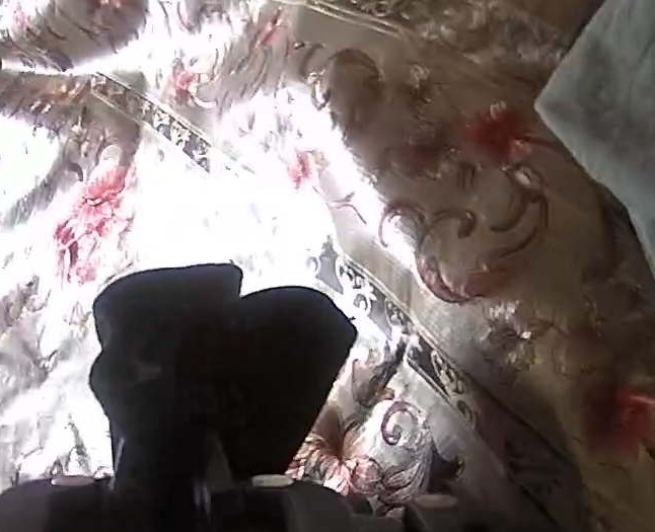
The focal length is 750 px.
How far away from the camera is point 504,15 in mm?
247

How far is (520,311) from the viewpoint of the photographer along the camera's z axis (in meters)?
0.209

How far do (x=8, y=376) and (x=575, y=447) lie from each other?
0.432 meters

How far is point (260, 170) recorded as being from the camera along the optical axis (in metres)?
0.344

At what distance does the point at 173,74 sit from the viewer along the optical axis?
0.458 m

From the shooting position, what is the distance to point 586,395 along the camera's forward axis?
19.2 cm

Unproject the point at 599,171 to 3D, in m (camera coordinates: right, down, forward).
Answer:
(0.059, -0.020, 0.155)

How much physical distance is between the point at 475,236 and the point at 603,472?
0.080 metres

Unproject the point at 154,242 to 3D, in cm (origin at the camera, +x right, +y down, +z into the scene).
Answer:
(-9.9, -1.3, 42.6)

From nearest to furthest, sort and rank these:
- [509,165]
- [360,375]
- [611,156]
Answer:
[611,156]
[509,165]
[360,375]

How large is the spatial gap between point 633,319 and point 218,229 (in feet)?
0.749

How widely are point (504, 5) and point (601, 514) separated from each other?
6.49 inches

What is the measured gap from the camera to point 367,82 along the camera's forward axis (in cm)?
27.6

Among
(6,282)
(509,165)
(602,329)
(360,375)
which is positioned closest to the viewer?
(602,329)

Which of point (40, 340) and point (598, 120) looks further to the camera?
point (40, 340)

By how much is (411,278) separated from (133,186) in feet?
0.901

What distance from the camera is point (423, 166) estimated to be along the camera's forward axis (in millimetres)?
250

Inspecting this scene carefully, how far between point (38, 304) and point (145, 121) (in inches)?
6.05

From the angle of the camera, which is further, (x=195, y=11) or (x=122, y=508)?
(x=195, y=11)

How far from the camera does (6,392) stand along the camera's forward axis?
50.1 centimetres

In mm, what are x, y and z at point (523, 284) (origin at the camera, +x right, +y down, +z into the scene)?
(56, 5, 212)

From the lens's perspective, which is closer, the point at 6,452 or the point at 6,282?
the point at 6,452

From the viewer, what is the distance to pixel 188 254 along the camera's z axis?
0.394 m
